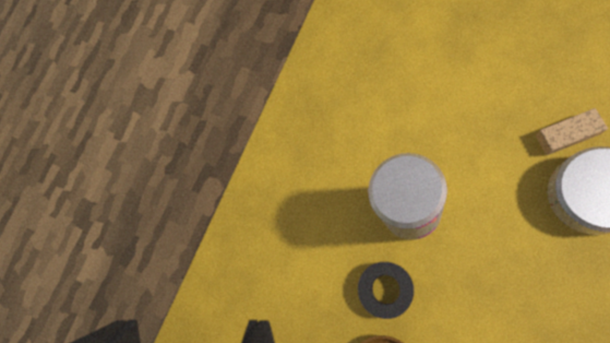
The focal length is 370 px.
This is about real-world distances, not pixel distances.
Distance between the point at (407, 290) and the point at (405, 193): 13 centimeters
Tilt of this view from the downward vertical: 24°
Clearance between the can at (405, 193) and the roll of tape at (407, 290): 3 centimeters
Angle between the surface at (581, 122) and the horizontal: 0°
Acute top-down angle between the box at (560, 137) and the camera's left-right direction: 19°
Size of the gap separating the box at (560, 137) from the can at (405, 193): 12 centimeters
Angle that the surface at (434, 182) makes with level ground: 1°
